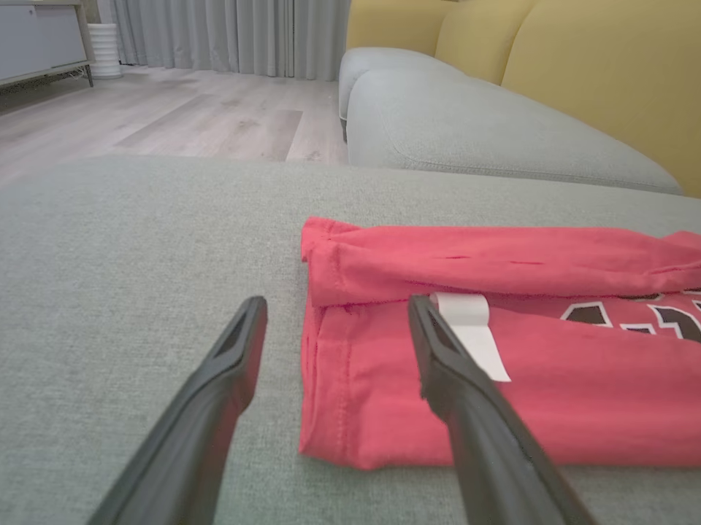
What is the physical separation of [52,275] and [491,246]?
0.267 m

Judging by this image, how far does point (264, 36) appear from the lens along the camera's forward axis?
306.5cm

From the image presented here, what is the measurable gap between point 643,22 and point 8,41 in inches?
99.90

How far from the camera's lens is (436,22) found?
239.0 centimetres

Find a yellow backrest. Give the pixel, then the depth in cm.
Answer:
(634, 88), 84.0 cm

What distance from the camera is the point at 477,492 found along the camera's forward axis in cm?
6.5

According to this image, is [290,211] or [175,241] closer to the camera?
[175,241]

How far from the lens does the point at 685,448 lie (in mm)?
141

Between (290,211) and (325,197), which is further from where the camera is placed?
(325,197)

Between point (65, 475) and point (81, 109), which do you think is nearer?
point (65, 475)

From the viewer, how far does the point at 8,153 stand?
1.279m

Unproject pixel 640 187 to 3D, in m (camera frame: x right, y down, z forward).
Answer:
(0.492, -0.127, 0.620)

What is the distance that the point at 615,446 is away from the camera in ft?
0.461

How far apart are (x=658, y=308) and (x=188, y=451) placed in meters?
0.257

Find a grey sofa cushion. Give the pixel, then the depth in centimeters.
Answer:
(51, 307), 18.2 centimeters

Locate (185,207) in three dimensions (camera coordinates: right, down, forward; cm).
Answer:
(-13.2, -4.4, 28.2)

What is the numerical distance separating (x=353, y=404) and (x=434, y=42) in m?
2.809

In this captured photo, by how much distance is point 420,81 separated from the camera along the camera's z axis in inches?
42.43

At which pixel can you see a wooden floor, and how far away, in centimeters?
(161,116), 185.2 centimeters

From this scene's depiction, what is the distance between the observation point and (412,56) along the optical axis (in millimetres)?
1996
